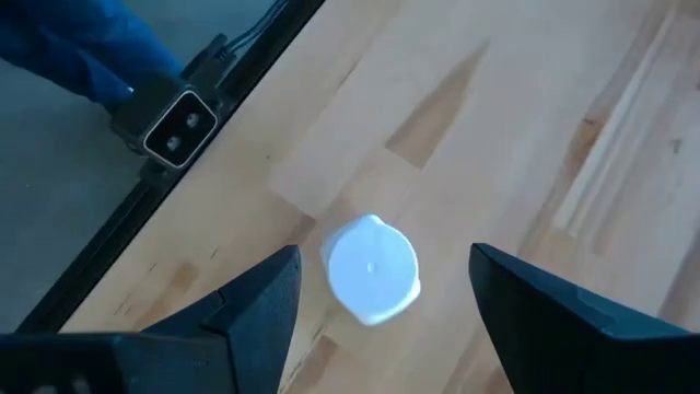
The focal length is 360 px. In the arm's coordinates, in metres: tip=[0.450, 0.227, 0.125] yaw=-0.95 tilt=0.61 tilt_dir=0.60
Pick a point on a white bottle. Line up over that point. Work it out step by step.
White bottle: at (373, 269)
Where the gripper would land: (379, 267)
Error right in the picture ≈ -0.002 m
Error up in the picture ≈ -0.001 m
Picture right, in the arm's axes = (cos(yaw), sin(yaw)) = (cos(-0.95), sin(-0.95)) = (0.582, -0.813)
Picture up, in the arm's axes = (-sin(yaw), cos(yaw)) = (0.813, 0.582)
Move = error right × picture right + error up × picture up = -0.002 × (0.582, -0.813) + (-0.001) × (0.813, 0.582) = (-0.002, 0.001) m
Goal = tip + move = (0.450, 0.227) + (-0.002, 0.001) = (0.448, 0.228) m
Distance to move = √((-0.002)² + 0.001²) = 0.002 m
Lined up before moving (within 0.02 m)? 0.002 < 0.02, so yes
